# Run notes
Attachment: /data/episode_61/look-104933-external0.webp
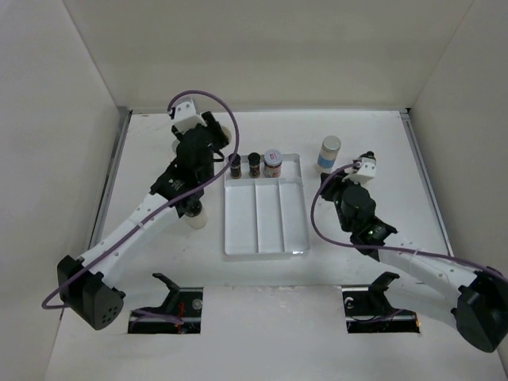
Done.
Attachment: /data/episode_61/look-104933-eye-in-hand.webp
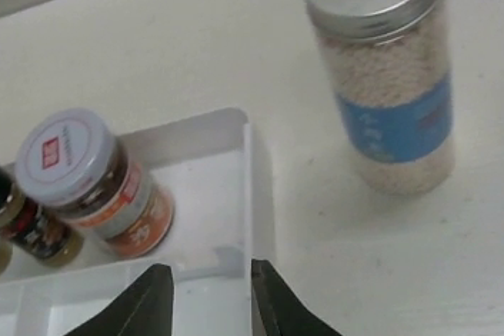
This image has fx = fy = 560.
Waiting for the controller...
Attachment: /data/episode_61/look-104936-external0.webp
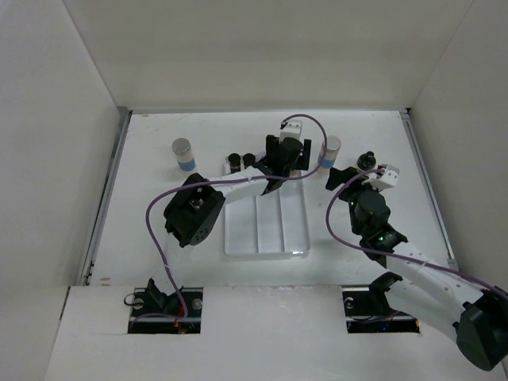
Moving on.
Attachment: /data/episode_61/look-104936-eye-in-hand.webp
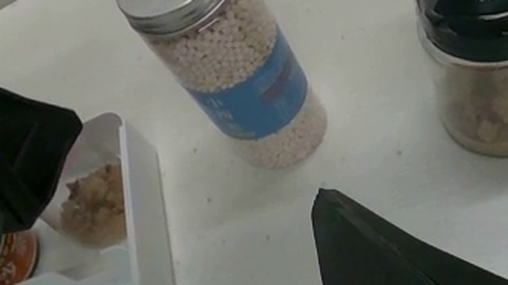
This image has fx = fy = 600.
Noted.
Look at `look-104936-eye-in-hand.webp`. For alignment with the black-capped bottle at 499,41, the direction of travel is right.
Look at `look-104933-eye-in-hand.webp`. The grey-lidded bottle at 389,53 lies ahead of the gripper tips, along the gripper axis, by 120 millimetres.
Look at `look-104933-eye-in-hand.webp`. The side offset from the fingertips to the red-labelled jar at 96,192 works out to 71 millimetres to the left.
